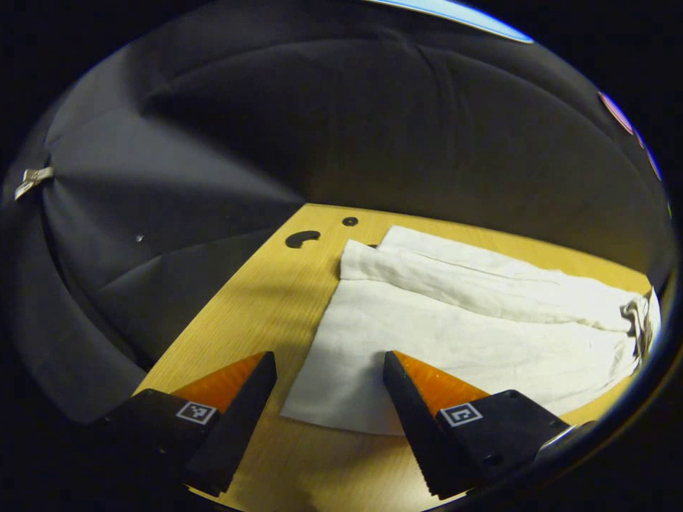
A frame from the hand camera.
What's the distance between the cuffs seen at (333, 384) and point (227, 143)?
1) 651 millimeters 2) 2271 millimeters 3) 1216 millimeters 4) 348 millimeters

4

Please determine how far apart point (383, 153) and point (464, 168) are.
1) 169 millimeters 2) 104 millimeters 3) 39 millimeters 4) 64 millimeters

2

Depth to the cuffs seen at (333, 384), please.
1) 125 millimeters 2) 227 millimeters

1

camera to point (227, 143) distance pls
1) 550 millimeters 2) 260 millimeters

2

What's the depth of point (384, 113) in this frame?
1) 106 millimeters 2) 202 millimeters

2

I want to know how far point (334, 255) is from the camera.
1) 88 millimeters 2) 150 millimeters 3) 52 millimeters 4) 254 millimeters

4

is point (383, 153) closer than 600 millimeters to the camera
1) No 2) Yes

2

